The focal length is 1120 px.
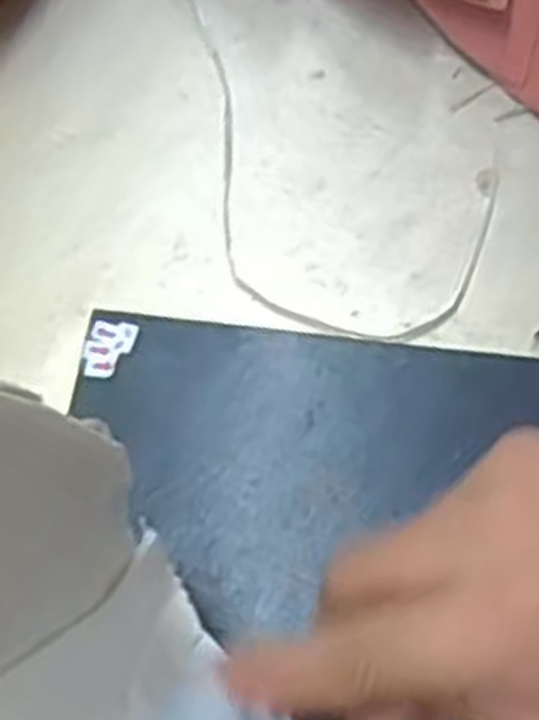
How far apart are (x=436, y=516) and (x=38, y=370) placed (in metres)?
0.205

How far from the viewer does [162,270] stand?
0.441 meters

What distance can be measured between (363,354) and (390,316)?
35 millimetres

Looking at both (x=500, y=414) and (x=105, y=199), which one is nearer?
(x=500, y=414)

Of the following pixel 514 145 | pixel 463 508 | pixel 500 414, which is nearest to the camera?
pixel 463 508

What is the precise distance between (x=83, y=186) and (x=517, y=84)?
0.184 metres

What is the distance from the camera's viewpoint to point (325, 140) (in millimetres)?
456

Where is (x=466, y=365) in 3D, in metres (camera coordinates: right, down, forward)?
(0.069, 0.002, 0.392)

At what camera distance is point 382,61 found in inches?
18.54

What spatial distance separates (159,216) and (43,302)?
57mm

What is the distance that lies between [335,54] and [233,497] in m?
0.202

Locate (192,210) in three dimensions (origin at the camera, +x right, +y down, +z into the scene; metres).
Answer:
(-0.031, -0.061, 0.449)

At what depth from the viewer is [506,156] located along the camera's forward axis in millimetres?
448

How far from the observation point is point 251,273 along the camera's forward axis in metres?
0.436

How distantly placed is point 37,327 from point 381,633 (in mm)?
224

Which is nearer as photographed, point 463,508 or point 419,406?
point 463,508

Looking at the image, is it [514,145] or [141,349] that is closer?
[141,349]

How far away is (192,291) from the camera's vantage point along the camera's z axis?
0.436 metres

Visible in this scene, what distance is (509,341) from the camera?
0.417 meters

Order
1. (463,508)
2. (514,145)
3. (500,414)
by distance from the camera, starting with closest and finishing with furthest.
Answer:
(463,508), (500,414), (514,145)

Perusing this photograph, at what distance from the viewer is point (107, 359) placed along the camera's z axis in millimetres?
407

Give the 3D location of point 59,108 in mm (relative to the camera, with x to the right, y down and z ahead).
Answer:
(-91, -108, 475)

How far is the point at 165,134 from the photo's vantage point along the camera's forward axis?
0.465 metres
